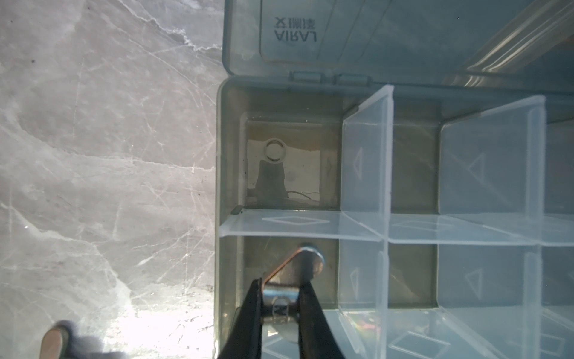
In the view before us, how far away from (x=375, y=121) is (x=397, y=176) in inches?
2.67

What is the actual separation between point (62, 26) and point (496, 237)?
280mm

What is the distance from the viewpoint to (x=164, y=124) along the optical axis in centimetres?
13.8

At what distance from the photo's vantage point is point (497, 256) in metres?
0.11

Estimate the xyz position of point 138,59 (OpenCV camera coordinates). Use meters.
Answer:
(-0.097, -0.073, 0.137)

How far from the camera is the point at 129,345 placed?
0.14 meters

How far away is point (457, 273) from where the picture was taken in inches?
5.16

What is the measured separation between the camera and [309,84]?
98 mm

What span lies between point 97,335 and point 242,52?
0.683 feet

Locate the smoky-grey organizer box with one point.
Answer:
(223, 156)

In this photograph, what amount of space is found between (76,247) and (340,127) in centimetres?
19.7

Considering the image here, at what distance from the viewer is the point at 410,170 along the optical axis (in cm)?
14.7

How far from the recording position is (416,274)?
14.8cm

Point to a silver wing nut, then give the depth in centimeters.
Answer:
(305,261), 8.3 centimeters

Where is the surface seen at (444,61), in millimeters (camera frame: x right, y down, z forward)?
(120, -78, 147)

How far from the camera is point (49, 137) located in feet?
0.44
